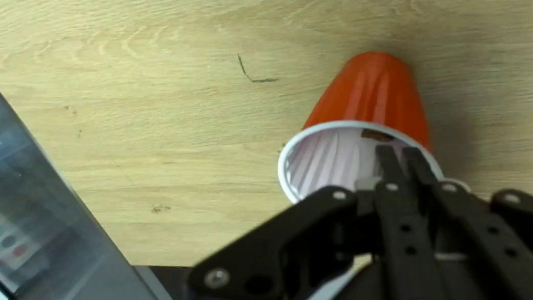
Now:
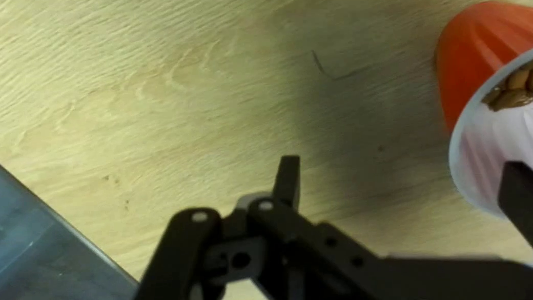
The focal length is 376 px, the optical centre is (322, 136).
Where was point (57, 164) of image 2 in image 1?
[30, 86]
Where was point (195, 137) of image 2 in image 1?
[140, 95]
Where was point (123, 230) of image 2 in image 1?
[74, 153]
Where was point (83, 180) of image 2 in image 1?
[48, 104]
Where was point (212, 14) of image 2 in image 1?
[165, 5]
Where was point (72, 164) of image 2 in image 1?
[41, 89]
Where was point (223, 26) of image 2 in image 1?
[172, 17]
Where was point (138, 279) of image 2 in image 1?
[80, 196]
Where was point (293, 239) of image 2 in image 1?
on the gripper
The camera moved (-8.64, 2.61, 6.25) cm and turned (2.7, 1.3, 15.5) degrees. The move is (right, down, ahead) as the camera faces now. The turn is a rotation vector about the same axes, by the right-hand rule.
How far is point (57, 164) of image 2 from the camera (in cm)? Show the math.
In image 1: (30, 86)
Lens distortion: small
Without the rotation = (30, 86) rotated by (-2.7, -1.3, -15.5) degrees = (16, 185)
Parallax in x = 16 - 57 = -41 px
Pixels from centre = 16 - 322 = -306 px
Depth = (focal length * move right - pixels from centre * move ahead) / parallax = (376 * (-8.64) - (-306) * 6.25) / (-41) = (-3248.64 - (-1912.5)) / (-41) = -1336.14 / (-41) = 32.6 cm
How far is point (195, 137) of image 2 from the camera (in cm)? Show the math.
In image 1: (140, 95)
Lens distortion: small
Without the rotation = (140, 95) rotated by (-2.7, -1.3, -15.5) degrees = (128, 164)
Parallax in x = 128 - 195 = -67 px
Pixels from centre = 128 - 322 = -194 px
Depth = (focal length * move right - pixels from centre * move ahead) / parallax = (376 * (-8.64) - (-194) * 6.25) / (-67) = (-3248.64 - (-1212.5)) / (-67) = -2036.14 / (-67) = 30.4 cm
